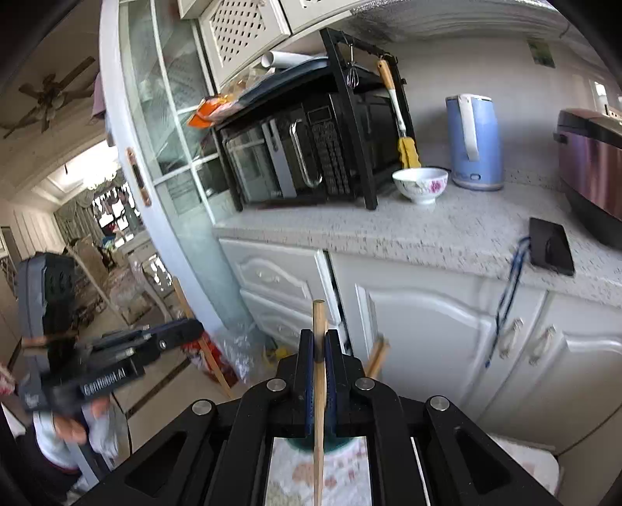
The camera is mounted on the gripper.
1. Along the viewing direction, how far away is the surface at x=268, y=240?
It's 60.3 centimetres away.
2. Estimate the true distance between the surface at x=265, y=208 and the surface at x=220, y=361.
Around 78.0 centimetres.
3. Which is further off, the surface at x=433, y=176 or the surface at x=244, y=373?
My answer is the surface at x=244, y=373.
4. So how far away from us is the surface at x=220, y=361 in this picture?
Depth: 107.5 centimetres.
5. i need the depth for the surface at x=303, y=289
Around 62.3 centimetres.
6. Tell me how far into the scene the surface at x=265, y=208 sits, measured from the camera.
Estimated at 75.6 centimetres.
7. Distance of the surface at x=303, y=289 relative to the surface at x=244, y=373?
Roughly 38.3 centimetres.
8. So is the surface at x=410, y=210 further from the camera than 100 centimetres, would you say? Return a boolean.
False
